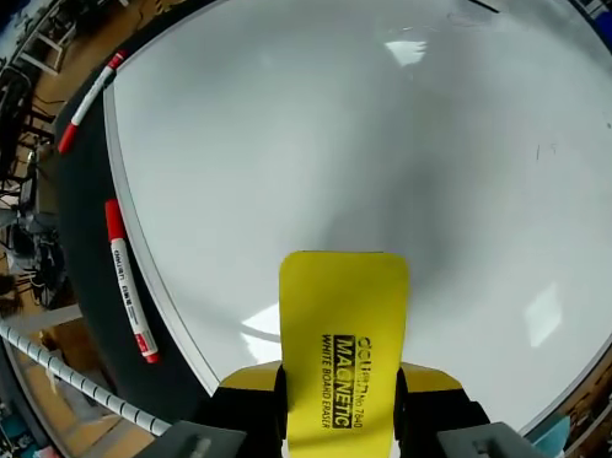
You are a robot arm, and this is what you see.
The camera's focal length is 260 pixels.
Q1. What's the distance from my viewpoint to the eraser at 343,323?
[A] 0.278 m
[B] 0.155 m
[C] 0.086 m
A1. C

Q2. Estimate, in the real 3D scene, the distance from the eraser at 343,323 to point 211,360.
[A] 0.137 m
[B] 0.489 m
[C] 0.259 m
A2. A

Q3. What is the depth value of point 398,246?
[A] 0.295 m
[B] 0.162 m
A3. B

